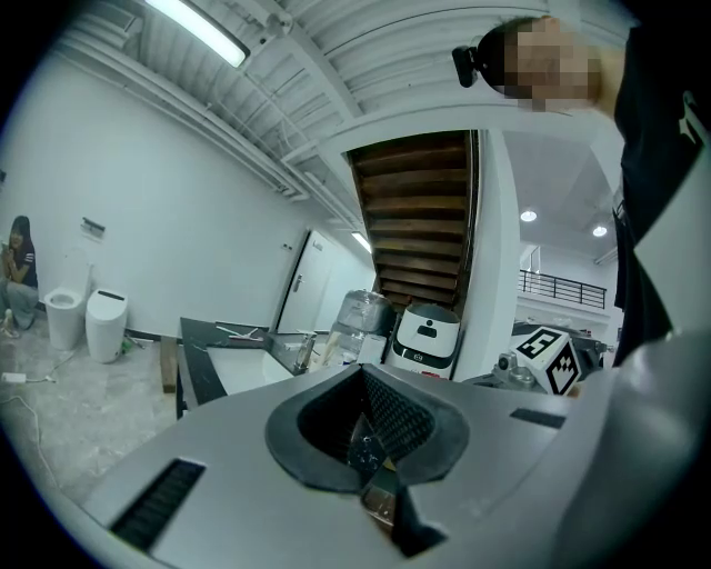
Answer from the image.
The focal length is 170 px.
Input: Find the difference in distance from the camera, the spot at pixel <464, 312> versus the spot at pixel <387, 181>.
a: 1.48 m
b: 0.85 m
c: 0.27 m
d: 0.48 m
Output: c
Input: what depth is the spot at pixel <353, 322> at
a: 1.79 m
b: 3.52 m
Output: a
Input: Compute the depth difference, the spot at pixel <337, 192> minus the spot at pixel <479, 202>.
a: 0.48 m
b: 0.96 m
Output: b
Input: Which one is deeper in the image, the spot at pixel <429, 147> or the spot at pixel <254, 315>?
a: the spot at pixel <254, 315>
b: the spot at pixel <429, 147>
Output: a
